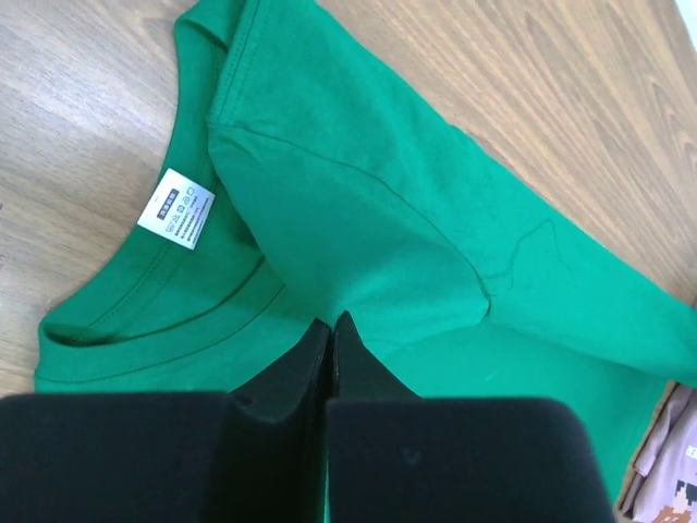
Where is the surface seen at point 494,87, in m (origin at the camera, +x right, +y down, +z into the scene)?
(0.101, -0.127, 0.299)

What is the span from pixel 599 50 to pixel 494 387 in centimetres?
29.3

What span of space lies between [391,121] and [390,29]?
2.20 inches

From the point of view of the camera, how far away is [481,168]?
0.979 ft

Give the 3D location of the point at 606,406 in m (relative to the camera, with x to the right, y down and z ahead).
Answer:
(0.283, 0.155, 0.469)

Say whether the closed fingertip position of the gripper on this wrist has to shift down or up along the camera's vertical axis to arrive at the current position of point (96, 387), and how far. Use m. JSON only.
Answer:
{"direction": "down", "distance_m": 0.043}

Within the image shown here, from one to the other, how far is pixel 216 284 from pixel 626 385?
47.8 centimetres

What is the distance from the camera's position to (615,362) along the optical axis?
432mm

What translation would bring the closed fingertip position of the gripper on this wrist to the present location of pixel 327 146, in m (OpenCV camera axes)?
(-0.008, -0.084, 0.089)

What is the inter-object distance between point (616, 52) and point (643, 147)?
3.85 inches

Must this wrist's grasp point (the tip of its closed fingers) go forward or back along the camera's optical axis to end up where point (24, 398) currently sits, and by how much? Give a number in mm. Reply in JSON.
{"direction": "back", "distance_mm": 116}

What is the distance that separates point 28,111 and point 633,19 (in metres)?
0.44

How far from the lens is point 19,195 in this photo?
0.18 m

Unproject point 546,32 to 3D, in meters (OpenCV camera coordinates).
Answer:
(0.144, -0.174, 0.312)

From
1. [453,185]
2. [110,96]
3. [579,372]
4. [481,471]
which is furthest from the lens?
[579,372]

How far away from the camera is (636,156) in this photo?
1.310 feet

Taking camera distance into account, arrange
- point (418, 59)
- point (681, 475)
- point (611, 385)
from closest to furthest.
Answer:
point (418, 59), point (611, 385), point (681, 475)

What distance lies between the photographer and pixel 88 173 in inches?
7.71

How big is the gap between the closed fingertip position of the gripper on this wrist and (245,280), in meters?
0.10

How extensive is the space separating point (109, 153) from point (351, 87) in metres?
0.13

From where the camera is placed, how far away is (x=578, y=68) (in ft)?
1.10

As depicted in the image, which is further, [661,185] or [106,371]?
[661,185]

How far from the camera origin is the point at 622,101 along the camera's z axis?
14.61 inches

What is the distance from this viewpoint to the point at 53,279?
0.20 m

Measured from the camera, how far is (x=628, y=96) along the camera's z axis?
14.75 inches

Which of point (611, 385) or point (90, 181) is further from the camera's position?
point (611, 385)

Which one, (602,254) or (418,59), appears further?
(602,254)
